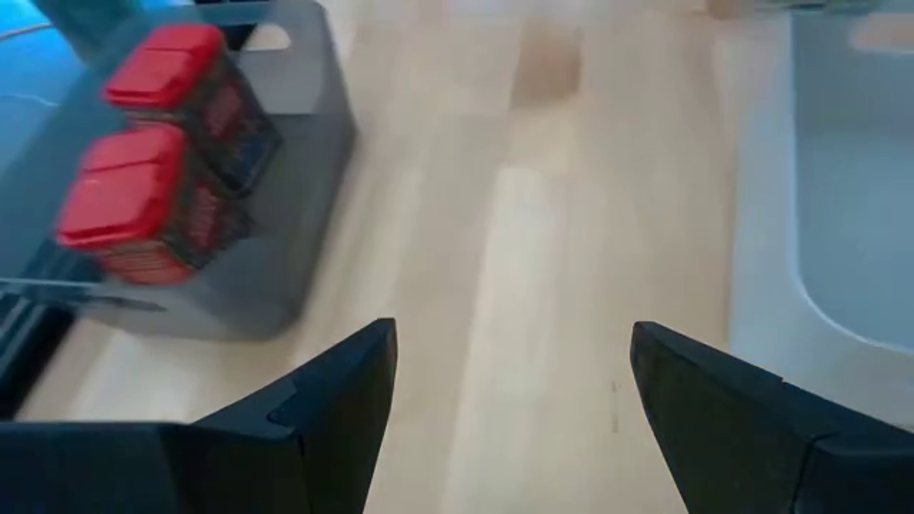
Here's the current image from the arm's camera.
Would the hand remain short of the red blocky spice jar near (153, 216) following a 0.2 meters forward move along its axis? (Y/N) N
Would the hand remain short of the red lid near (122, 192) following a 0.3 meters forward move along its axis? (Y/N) N
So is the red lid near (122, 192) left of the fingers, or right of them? Left
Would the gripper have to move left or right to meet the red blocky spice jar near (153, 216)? Left
